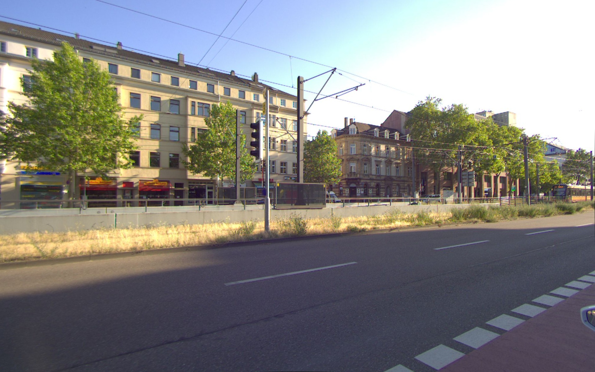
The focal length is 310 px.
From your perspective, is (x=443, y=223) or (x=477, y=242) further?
(x=443, y=223)

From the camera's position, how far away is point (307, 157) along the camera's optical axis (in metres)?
44.4

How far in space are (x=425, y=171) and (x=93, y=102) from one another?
6674 cm

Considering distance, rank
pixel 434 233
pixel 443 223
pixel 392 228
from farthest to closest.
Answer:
pixel 443 223
pixel 392 228
pixel 434 233

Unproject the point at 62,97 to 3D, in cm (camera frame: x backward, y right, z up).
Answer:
(-2630, -2049, 748)

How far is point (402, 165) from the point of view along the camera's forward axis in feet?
223

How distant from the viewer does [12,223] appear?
9248 mm

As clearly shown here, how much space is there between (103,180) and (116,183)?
4.99ft

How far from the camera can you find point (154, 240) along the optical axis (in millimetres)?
7667

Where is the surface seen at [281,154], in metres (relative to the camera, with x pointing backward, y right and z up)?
(-48.30, -2.83, 5.20)

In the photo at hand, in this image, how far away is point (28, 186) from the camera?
31.4 metres

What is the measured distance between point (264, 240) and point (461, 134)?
192 ft

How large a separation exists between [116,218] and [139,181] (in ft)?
97.0

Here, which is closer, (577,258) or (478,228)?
(577,258)

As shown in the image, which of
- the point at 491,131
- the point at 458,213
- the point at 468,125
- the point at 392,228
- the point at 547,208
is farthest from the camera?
the point at 491,131

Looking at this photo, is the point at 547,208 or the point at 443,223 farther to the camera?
the point at 547,208

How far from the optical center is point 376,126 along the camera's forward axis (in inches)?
2517

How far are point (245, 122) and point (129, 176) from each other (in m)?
17.0

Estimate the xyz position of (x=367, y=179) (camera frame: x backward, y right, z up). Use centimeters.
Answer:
(-6156, 1360, 159)

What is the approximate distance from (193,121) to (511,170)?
188ft

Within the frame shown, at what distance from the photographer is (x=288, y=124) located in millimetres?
49161

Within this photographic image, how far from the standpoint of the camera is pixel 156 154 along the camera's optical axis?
3832cm

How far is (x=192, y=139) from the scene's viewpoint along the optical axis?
132 ft
